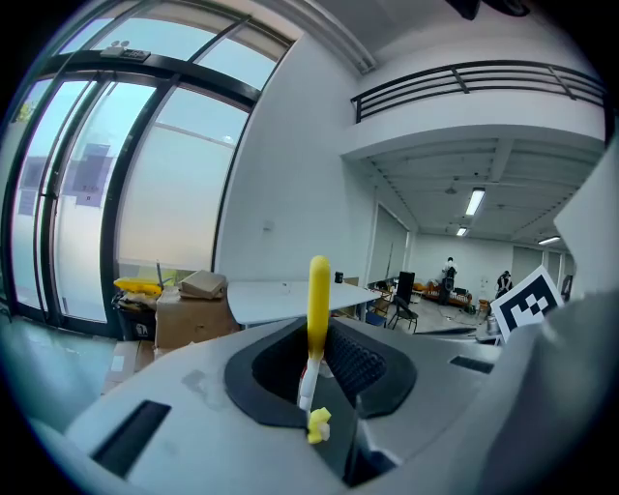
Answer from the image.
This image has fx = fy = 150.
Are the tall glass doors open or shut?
The tall glass doors look shut.

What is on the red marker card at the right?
The marker card at the right is black and white, not red.

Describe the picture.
A fisheye view from a gripper shows a yellow-tipped object held upright in its dark jaws, in a white-walled room with glass doors, cardboard boxes, a table and a railed upper level.

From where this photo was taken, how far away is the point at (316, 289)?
0.09 meters

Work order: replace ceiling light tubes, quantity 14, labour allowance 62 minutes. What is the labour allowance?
62 minutes

